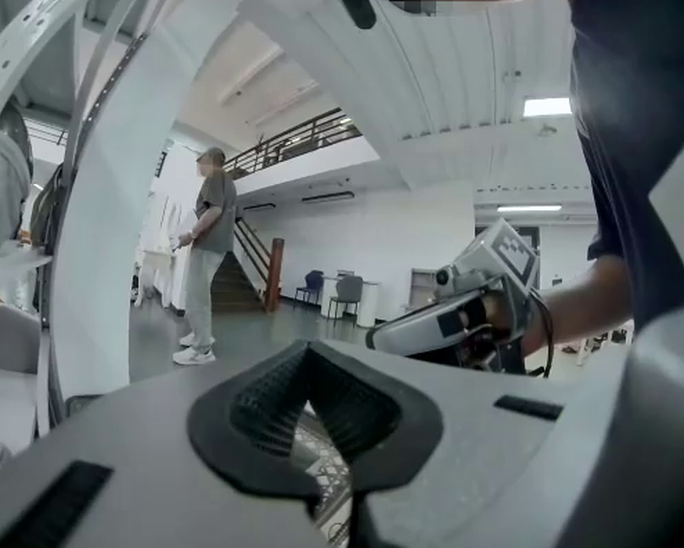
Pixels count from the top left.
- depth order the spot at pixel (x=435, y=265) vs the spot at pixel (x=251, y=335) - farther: spot at pixel (x=435, y=265)
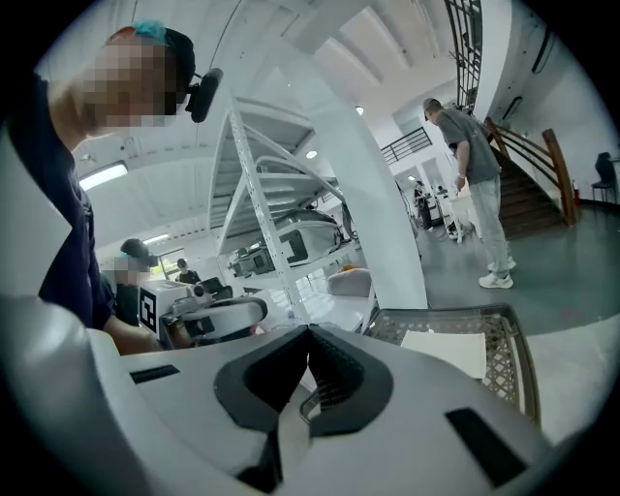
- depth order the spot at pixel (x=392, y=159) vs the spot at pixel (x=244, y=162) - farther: spot at pixel (x=392, y=159)
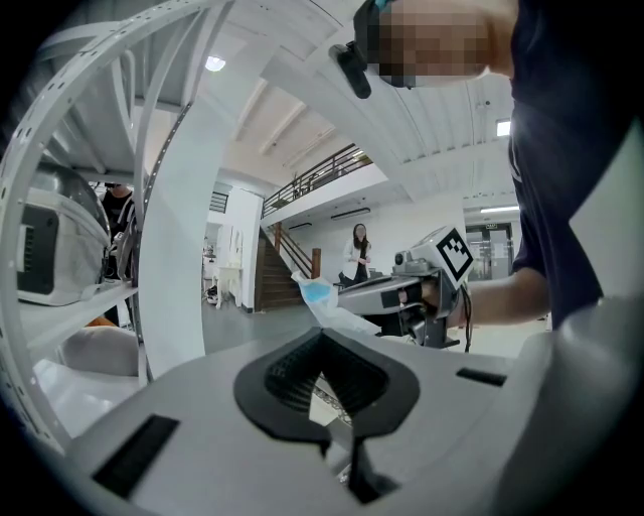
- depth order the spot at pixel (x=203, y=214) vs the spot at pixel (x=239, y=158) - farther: spot at pixel (x=239, y=158)
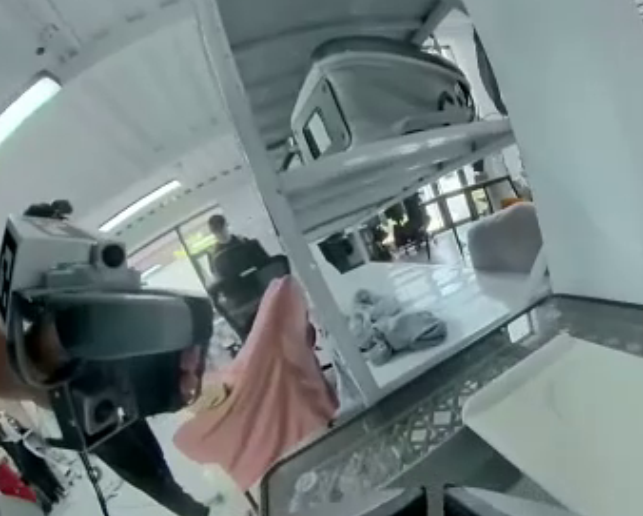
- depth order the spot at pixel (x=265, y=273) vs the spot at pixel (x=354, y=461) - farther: spot at pixel (x=265, y=273)
